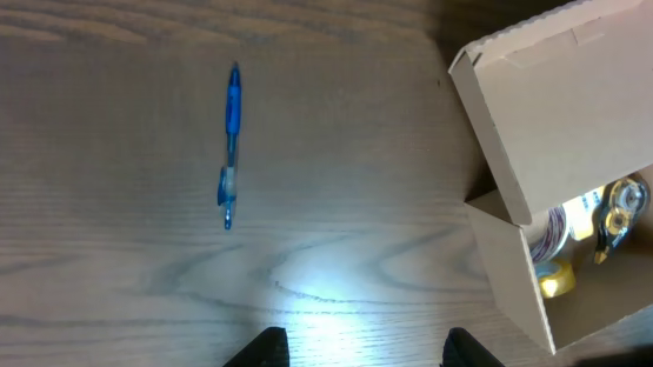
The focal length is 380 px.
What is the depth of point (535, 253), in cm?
41.6
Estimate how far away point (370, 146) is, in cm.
36.9
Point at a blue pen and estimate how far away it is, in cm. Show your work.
Pixel: (227, 195)
Edge pixels: (225, 228), (234, 65)
Apparent span = sqrt((234 - 225)^2 + (228 - 65)^2) = 163 px
Actual span ≈ 14.6 cm
Distance from the camera = focal length * actual span / apparent span = 380 * 14.6 / 163 = 34.0 cm
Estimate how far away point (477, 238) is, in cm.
40.8
